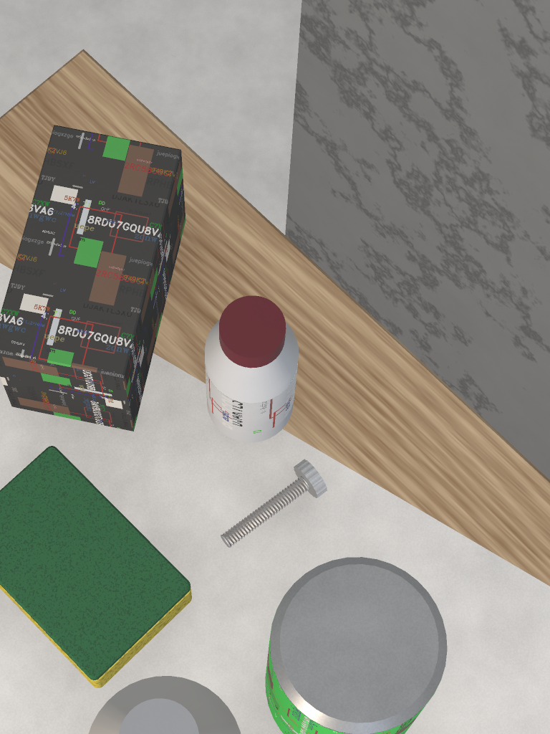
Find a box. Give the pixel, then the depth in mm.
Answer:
(92, 277), 761 mm

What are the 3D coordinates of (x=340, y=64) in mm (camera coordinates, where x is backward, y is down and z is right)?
(-1133, -210, 45)

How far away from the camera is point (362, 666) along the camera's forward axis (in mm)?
673

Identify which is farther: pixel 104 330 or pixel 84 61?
pixel 84 61

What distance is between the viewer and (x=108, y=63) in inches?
74.58

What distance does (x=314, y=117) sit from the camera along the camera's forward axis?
48.49 inches

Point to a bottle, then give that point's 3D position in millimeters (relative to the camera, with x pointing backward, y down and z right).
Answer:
(251, 370), at (-740, 1, -11)

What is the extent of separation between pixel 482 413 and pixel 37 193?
0.703 meters

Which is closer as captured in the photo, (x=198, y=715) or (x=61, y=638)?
(x=198, y=715)

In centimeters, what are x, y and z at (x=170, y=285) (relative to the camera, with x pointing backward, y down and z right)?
(-84.9, -4.2, -5.4)

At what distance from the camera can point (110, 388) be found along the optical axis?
764 mm

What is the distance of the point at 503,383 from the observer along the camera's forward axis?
1.319 m

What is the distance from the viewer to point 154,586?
76.3cm

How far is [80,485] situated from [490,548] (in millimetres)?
203

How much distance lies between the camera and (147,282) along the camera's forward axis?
2.499 feet

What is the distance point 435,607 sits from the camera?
2.249 ft

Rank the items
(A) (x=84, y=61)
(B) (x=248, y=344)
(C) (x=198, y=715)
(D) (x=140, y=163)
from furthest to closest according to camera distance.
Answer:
1. (A) (x=84, y=61)
2. (D) (x=140, y=163)
3. (B) (x=248, y=344)
4. (C) (x=198, y=715)

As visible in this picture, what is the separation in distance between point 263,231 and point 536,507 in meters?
0.202

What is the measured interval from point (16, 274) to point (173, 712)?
9.59 inches
